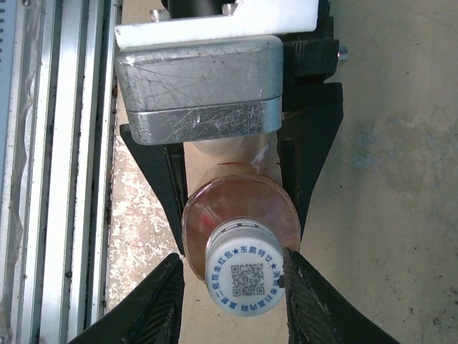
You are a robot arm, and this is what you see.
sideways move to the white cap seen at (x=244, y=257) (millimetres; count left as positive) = -4
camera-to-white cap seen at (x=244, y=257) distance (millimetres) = 100
